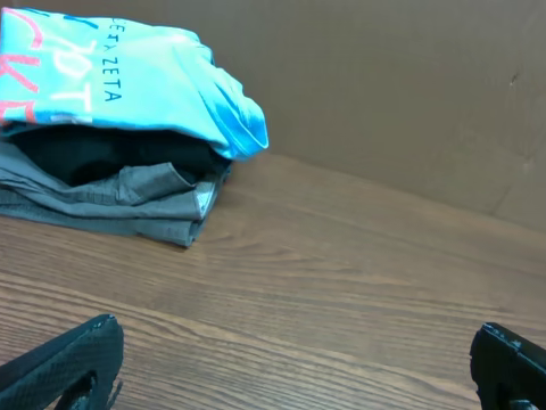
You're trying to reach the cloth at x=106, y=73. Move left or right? Left
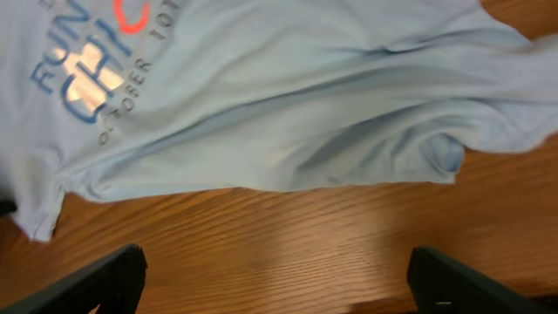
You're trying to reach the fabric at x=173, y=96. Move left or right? Left
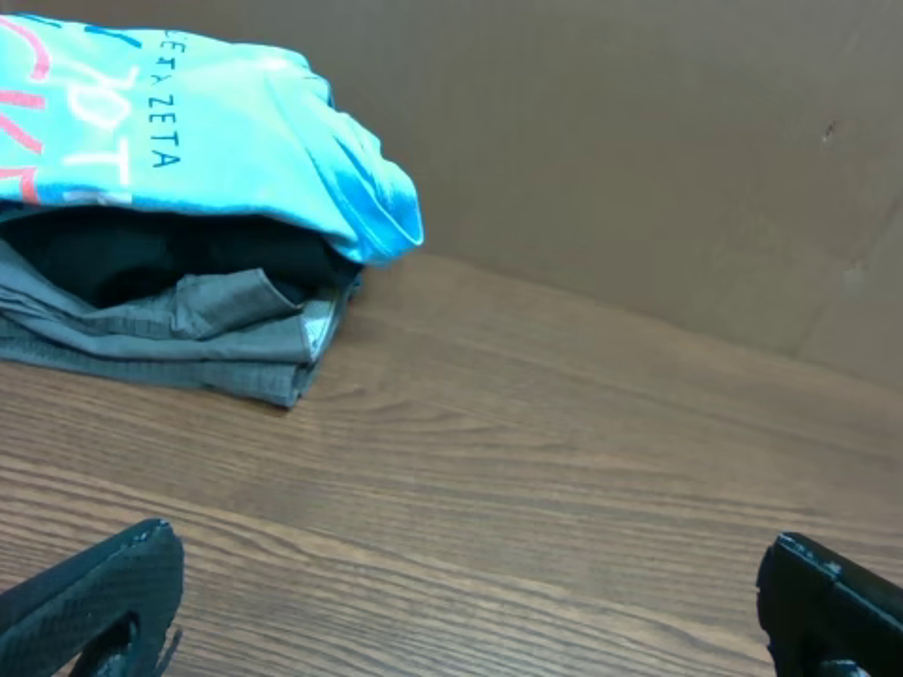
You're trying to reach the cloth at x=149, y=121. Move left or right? Left
